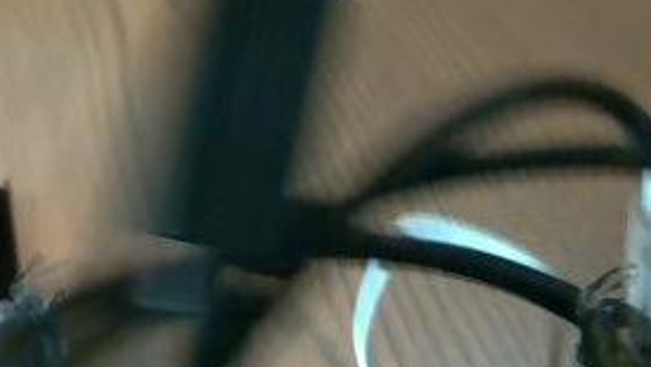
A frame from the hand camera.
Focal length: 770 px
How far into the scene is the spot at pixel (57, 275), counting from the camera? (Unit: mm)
The depth is 461 mm.
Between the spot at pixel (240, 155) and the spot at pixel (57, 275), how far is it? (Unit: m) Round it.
~0.35 m
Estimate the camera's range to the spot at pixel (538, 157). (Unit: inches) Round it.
Approximately 10 in.
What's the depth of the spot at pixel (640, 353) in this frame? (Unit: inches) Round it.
The camera is 3 in from the spot at pixel (640, 353).
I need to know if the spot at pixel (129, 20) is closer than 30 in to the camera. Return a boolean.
true
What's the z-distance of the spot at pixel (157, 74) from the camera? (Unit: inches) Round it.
Maybe 18 in.
